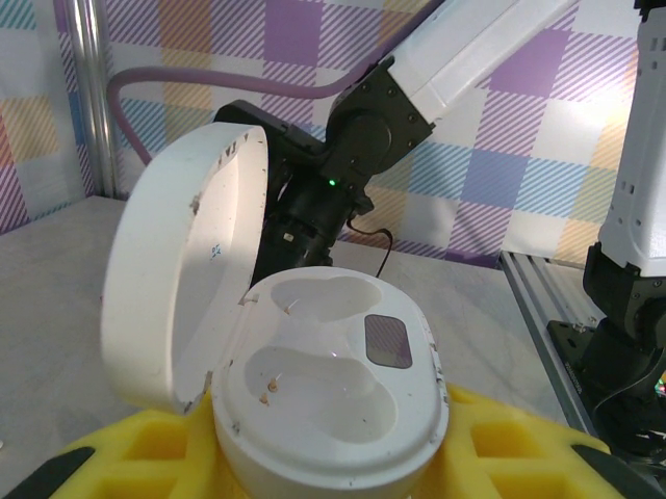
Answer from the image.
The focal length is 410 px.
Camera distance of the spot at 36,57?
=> Roughly 0.598 m.
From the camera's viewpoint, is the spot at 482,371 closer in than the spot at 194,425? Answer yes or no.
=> no
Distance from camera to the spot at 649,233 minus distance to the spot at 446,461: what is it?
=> About 0.249 m.
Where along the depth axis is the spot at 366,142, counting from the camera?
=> Around 0.275 m.
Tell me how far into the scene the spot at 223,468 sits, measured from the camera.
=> Close to 0.069 m.
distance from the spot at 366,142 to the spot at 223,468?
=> About 0.237 m.
